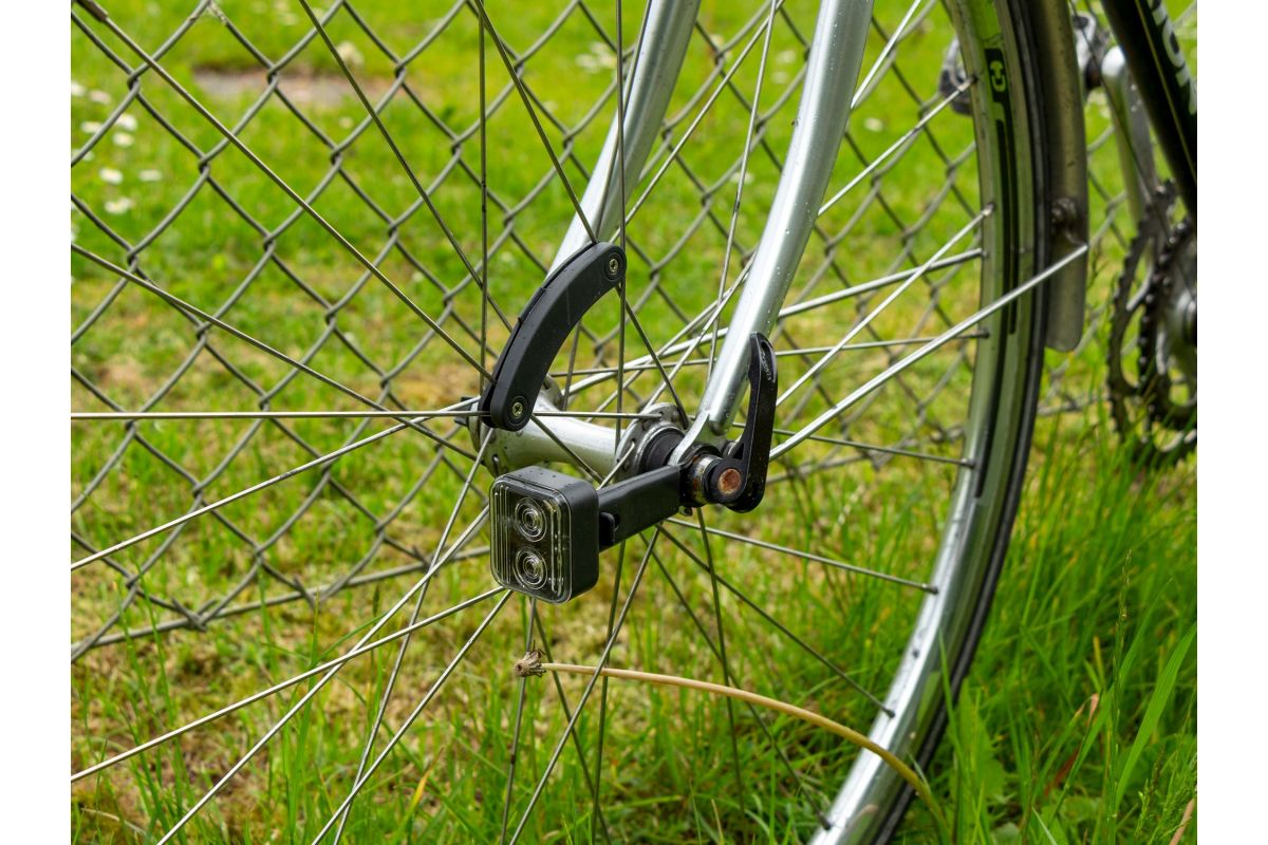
I'd like to know the width of the bike light.
[A] 4.6cm
[B] 2.5cm
=> [A] 4.6cm
Camera-to-bike light range?
[A] 186.9cm
[B] 88.2cm
=> [B] 88.2cm
